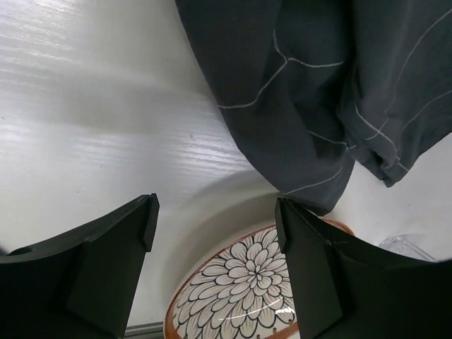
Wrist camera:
Would a 30 mm advance of the TCP along its approach vector fall short of the cloth located at (323, 85)?
A) Yes B) No
A
Operator check: the cloth located at (323, 85) left or right of TCP?
A) right B) left
A
